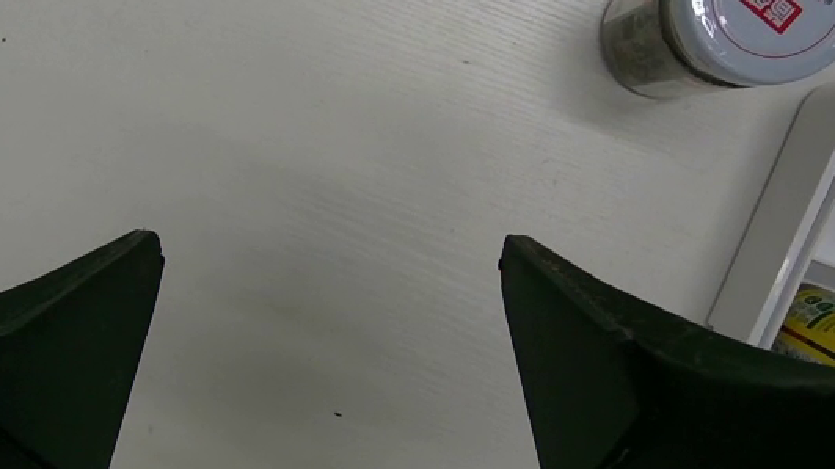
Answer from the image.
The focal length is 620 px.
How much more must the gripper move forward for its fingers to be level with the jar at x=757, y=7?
97 mm

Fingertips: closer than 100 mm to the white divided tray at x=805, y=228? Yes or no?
no

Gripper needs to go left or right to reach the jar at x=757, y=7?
right

